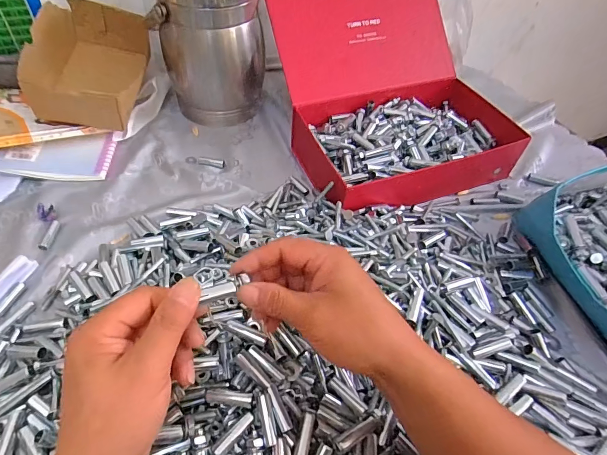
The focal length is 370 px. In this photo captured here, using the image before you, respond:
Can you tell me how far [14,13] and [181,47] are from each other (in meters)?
0.287

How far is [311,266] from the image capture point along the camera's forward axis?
0.920 ft

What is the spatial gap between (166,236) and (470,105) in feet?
1.690

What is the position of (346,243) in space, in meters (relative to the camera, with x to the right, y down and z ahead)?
(0.050, 0.018, 0.435)

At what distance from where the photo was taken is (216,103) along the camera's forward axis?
0.603 meters

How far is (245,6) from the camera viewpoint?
1.699 feet

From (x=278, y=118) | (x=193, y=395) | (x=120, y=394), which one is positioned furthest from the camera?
(x=278, y=118)

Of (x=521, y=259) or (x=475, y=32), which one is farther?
(x=475, y=32)

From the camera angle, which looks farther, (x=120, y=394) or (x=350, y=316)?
(x=350, y=316)

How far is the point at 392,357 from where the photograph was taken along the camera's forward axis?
0.833 ft

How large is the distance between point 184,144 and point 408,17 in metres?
0.419

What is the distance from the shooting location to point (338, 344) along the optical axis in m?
0.256

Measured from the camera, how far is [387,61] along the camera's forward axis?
58.4cm

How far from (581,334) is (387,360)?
12.46 inches

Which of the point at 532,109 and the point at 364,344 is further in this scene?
the point at 532,109

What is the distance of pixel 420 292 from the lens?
39.8cm

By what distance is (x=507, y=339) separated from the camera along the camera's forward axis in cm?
38.0

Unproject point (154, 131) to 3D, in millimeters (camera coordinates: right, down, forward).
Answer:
(-245, -158, 597)

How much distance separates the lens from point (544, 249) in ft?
1.499

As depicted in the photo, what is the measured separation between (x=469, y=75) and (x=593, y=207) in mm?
434

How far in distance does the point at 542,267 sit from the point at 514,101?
42.2 cm

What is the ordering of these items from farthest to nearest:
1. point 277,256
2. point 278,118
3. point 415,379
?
point 278,118
point 277,256
point 415,379

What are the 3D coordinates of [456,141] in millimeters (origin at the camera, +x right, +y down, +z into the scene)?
(221, -125, 537)
